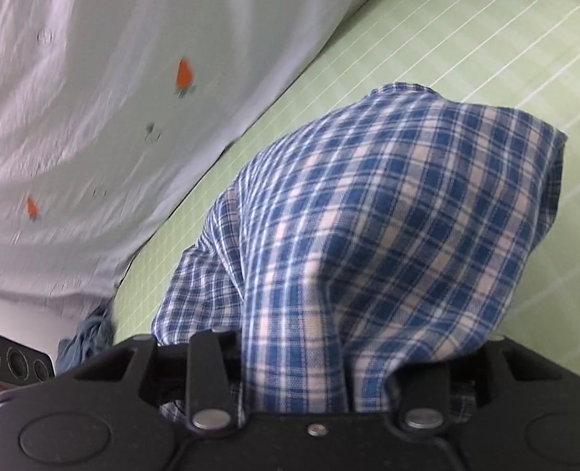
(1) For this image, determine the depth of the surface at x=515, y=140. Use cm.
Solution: Approximately 8.2cm.
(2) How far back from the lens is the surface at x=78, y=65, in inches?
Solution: About 17.4in.
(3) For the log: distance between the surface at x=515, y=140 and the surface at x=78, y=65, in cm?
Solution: About 57.7cm, straight-line.
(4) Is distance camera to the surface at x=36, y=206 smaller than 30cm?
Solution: No.
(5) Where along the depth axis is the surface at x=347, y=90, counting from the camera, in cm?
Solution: The camera is 45.1cm from the surface at x=347, y=90.
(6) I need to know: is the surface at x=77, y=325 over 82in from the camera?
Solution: No.
